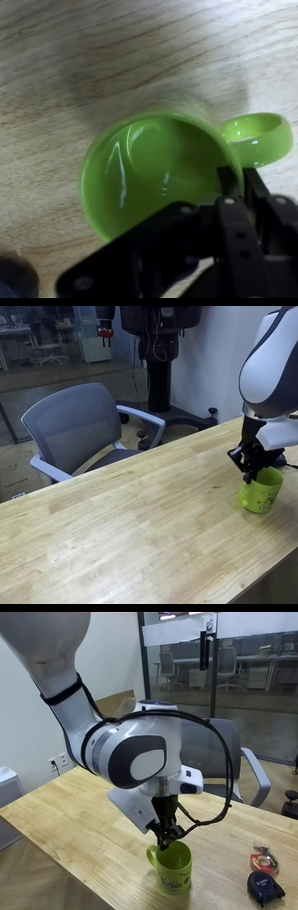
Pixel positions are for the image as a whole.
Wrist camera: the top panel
greater camera distance (point (148,98), point (72,263)):
Point (72,263).
measured depth of the mug at (150,163):
24.5 cm.
lens-to-point (62,179) distance:
27.2 cm.
point (62,262) camera distance:
29.6 cm.
less depth (point (262,52) vs point (200,208)):
Point (200,208).
distance between the mug at (150,163) and point (262,52):
11.9 cm.
viewer distance to point (143,223):
11.3 cm.
d(point (143,223), point (72,263)):
21.0 cm.
